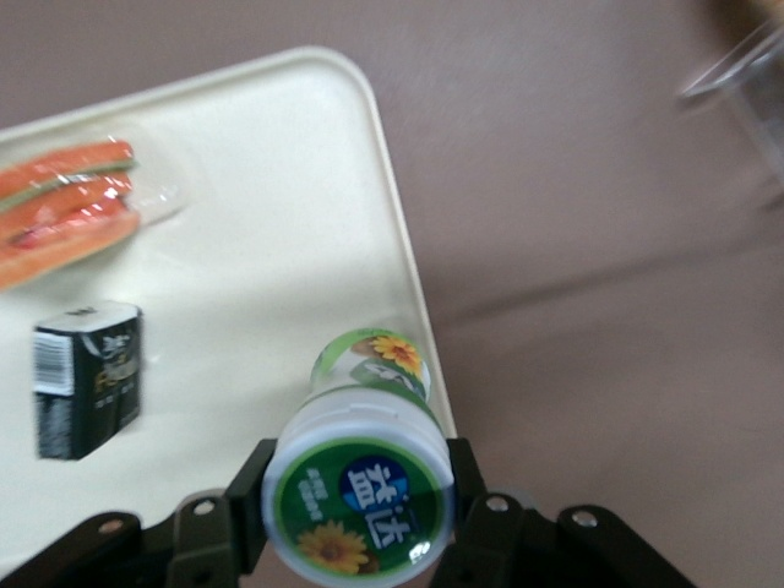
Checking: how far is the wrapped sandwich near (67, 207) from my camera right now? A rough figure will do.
Around 23 cm
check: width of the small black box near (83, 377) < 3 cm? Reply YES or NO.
NO
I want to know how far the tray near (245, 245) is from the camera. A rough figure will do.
Around 28 cm
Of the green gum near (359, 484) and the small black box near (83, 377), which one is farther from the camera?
The small black box
